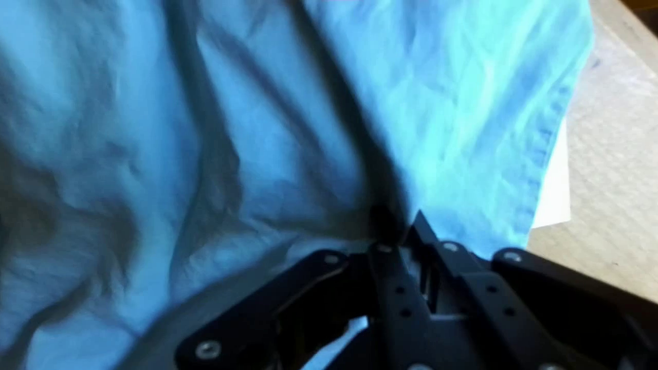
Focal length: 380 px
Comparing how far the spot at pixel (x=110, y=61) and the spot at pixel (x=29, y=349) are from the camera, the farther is the spot at pixel (x=29, y=349).
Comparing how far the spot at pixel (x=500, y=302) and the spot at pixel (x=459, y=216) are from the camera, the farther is the spot at pixel (x=459, y=216).
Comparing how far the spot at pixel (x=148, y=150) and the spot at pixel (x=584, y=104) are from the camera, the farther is the spot at pixel (x=584, y=104).
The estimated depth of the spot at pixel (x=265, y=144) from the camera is 15cm.
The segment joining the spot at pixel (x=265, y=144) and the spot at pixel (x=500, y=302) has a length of 10cm.
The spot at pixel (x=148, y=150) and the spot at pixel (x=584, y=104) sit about 20cm from each other.
